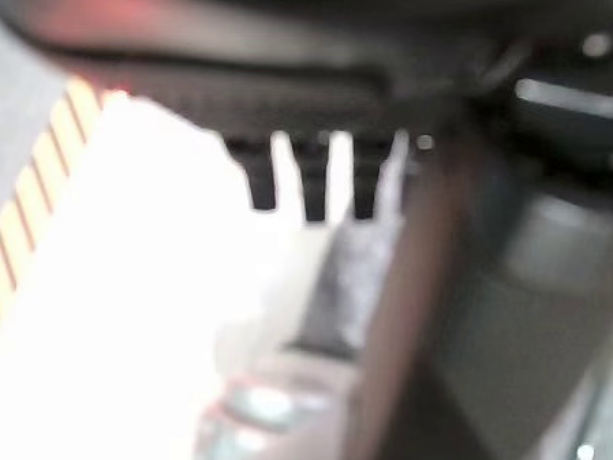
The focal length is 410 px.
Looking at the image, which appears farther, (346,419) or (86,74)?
(346,419)

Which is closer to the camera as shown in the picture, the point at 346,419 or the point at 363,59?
the point at 363,59

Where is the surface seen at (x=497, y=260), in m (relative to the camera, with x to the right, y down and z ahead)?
(0.027, 0.004, 0.057)

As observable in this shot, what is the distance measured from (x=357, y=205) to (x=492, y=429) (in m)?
0.098

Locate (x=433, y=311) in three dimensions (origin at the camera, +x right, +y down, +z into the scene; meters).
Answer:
(0.022, 0.014, 0.069)

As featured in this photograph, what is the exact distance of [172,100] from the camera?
0.066 metres

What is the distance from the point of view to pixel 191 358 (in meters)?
0.536

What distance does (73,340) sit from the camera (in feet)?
1.835

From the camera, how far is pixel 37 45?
5.9cm

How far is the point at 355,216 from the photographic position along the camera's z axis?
16.6 centimetres

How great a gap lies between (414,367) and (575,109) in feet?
0.162

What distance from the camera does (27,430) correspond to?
0.538 m

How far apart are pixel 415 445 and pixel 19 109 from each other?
74.5 centimetres

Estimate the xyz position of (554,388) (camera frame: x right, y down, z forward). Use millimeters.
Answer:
(40, 25, 62)

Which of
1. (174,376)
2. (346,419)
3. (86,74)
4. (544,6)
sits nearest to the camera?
(544,6)

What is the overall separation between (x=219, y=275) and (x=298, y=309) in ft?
0.378

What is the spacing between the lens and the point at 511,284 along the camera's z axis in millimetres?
58

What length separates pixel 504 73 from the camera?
51 mm

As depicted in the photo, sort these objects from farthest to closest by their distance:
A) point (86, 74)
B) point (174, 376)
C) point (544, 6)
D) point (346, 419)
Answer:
point (174, 376)
point (346, 419)
point (86, 74)
point (544, 6)

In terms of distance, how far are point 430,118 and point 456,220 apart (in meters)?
0.016

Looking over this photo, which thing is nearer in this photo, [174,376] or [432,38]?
[432,38]

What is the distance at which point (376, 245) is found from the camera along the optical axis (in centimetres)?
54.4
